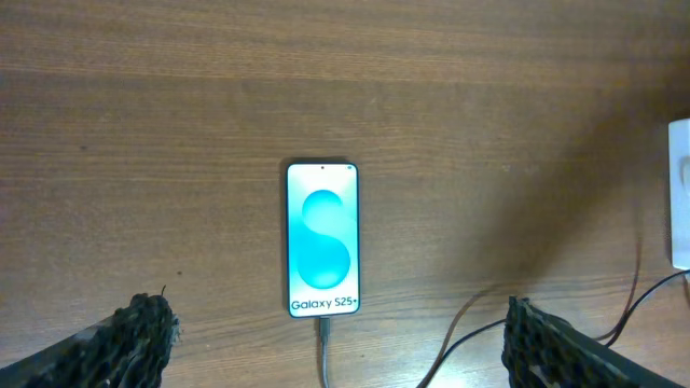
In this picture, how far from the camera is the phone? [centimeters] Return JSON.
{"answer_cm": 36.2}
What's the minimum gripper opening that fits around the phone? [centimeters] Return JSON.
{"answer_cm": 7.4}
